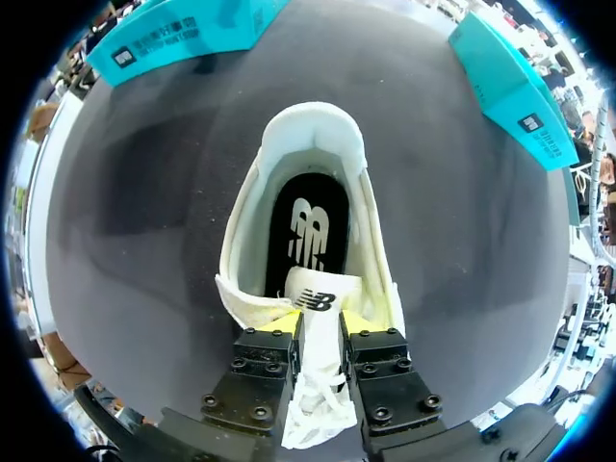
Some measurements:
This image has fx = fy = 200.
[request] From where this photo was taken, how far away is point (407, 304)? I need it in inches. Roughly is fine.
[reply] approximately 8 inches
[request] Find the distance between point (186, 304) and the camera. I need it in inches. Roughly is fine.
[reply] approximately 7 inches
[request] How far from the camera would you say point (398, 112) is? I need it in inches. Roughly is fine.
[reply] approximately 8 inches
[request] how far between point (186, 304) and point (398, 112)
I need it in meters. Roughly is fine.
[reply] approximately 0.34 meters
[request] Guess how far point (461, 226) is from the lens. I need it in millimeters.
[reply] approximately 212 millimeters
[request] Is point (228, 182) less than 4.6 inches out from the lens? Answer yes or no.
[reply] no
